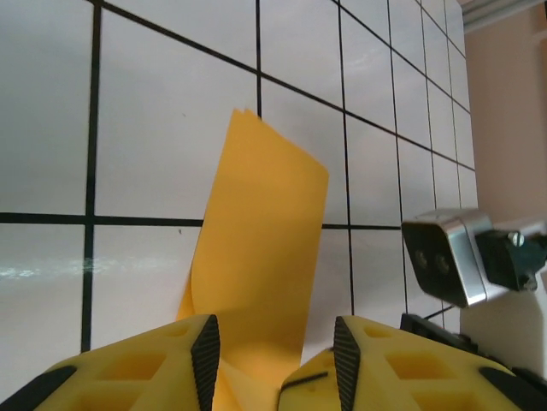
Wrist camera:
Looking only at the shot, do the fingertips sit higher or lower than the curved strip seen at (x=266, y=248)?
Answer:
The fingertips are lower in the shot.
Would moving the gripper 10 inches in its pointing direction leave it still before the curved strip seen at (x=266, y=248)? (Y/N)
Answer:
N
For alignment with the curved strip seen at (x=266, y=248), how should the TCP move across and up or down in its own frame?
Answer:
The alignment correction needed for the curved strip seen at (x=266, y=248) in gripper coordinates is 0.2 inches to the left and 1.8 inches down.
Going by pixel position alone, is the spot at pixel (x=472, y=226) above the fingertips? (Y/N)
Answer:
Y.
